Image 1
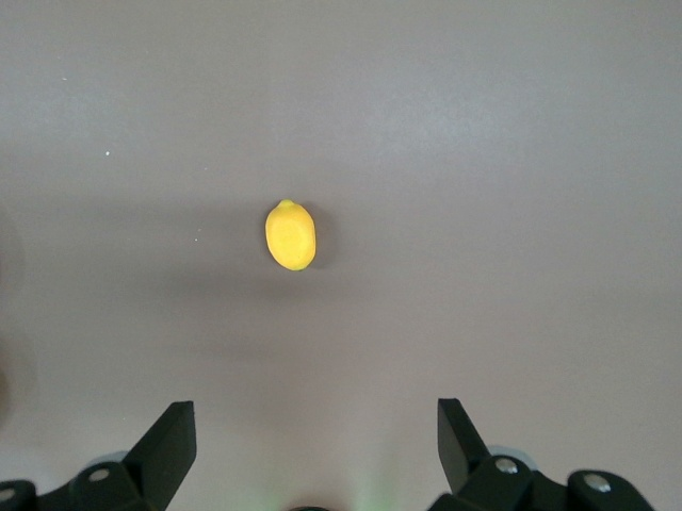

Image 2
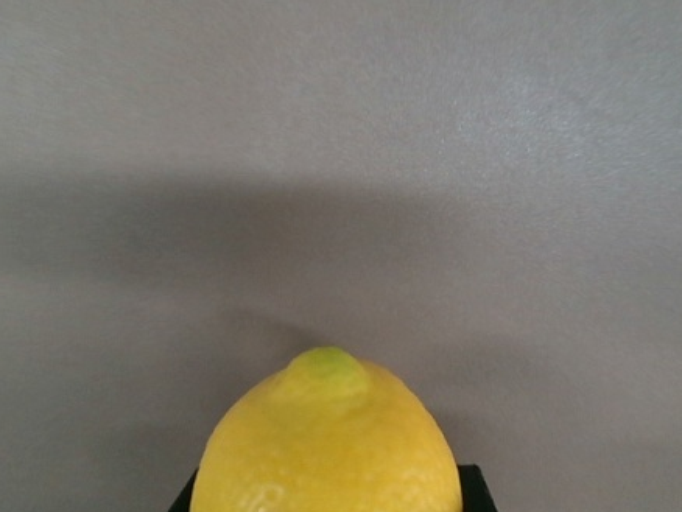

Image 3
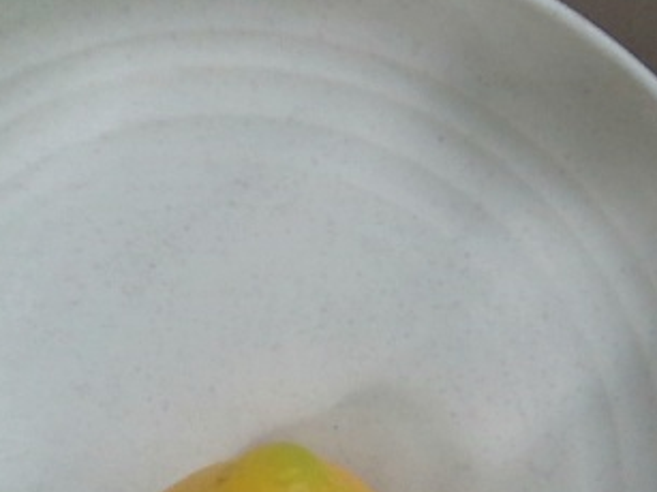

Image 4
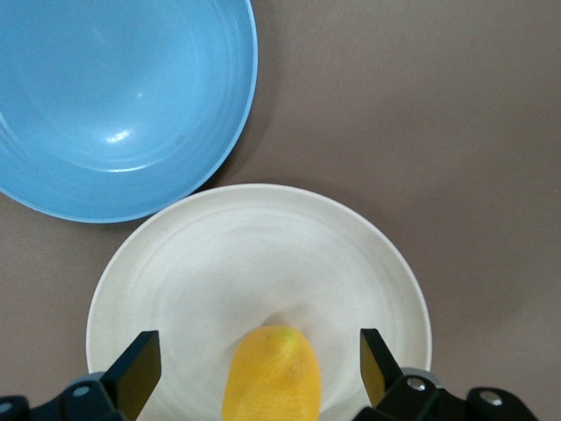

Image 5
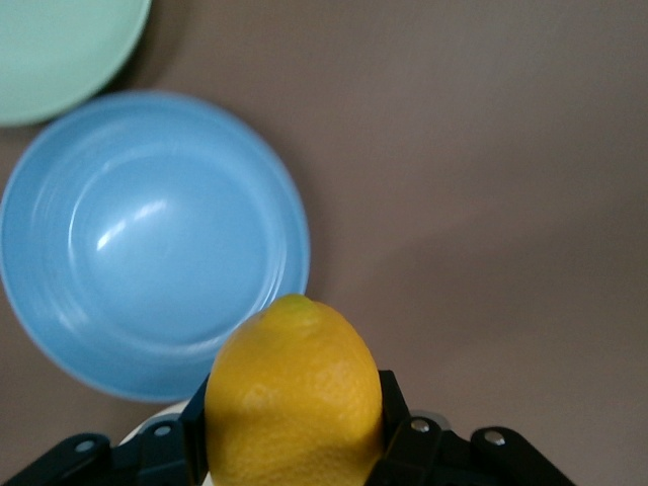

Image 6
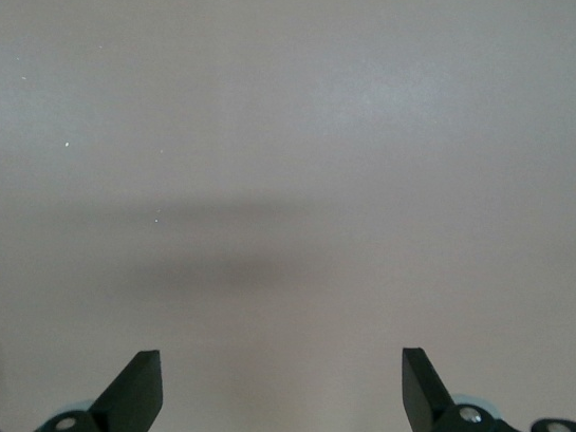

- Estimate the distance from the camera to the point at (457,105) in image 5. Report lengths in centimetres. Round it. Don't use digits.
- twenty-six centimetres
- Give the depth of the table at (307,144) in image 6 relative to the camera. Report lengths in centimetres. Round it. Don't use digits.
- fifty-five centimetres
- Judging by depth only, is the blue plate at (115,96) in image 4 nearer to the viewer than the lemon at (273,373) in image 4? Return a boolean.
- false
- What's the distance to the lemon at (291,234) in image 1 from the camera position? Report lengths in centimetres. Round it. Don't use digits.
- fifty centimetres
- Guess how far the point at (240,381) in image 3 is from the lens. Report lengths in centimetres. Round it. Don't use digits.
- sixteen centimetres
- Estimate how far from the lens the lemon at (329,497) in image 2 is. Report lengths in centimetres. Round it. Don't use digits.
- ten centimetres
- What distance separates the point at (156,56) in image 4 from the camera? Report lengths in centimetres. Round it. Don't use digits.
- twenty-one centimetres
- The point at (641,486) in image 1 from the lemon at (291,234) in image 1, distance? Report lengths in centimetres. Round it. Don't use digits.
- sixty-six centimetres
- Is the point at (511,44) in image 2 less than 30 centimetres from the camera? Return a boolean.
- true
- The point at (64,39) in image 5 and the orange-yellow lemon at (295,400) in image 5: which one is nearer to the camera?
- the orange-yellow lemon at (295,400) in image 5
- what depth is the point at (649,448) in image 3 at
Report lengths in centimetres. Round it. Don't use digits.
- fifteen centimetres
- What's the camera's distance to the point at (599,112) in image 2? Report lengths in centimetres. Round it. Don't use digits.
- eighteen centimetres
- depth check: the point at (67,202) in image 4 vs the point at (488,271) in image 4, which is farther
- the point at (488,271) in image 4
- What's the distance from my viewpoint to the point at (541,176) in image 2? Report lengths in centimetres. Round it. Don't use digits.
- eighteen centimetres
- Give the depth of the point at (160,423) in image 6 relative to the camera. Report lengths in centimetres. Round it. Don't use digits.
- sixty-four centimetres
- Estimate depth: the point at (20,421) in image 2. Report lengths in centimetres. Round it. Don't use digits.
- twenty-one centimetres
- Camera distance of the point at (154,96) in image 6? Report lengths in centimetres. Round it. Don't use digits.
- fifty-five centimetres
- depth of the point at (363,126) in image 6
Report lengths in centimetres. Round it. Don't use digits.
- fifty-four centimetres
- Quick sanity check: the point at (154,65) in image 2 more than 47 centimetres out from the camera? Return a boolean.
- false
